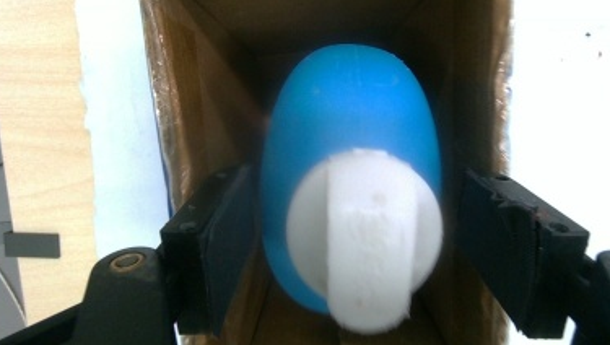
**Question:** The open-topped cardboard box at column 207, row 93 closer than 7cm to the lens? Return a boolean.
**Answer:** False

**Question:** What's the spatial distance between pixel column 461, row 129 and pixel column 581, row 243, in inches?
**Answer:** Roughly 2.1in

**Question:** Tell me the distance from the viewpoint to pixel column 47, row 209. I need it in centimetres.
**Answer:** Roughly 30.0cm

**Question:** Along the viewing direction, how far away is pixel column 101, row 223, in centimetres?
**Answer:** Roughly 28.9cm

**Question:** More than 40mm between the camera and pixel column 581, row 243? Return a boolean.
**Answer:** True

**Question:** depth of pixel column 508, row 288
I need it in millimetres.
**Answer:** Roughly 73mm

